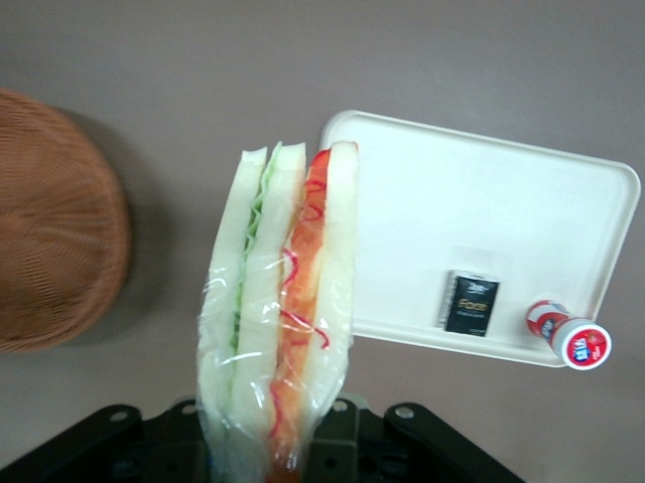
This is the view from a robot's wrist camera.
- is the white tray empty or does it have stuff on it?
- It has a small dark box on it and a red-and-white cylinder at its edge.
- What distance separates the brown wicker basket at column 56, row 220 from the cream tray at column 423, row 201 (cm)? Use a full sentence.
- The Euclidean distance from the brown wicker basket at column 56, row 220 to the cream tray at column 423, row 201 measures 44 cm.
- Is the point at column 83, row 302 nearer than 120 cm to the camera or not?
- yes
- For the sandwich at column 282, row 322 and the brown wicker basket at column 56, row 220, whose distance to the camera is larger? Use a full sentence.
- Of the sandwich at column 282, row 322 and the brown wicker basket at column 56, row 220, the one sitting further away is the brown wicker basket.
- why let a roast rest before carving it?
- Resting lets the juices settle so less runs out when you cut it.
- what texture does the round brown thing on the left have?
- woven, wicker-like
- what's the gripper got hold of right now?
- It's holding a sandwich in clear plastic wrap.
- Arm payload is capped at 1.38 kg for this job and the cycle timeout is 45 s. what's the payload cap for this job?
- The payload cap is 1.38 kg.
